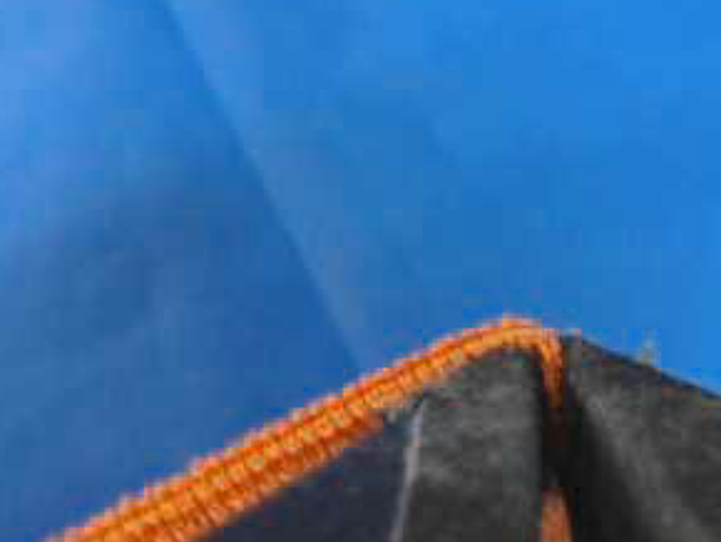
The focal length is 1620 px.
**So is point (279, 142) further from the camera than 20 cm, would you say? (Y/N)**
Y.

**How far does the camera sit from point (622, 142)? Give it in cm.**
Roughly 32.9 cm.

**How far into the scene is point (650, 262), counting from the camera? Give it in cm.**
Roughly 32.4 cm.

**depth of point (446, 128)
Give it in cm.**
Roughly 32.8 cm.

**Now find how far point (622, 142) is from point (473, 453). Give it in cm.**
Roughly 22.7 cm.

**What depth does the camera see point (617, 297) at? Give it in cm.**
Roughly 32.2 cm.

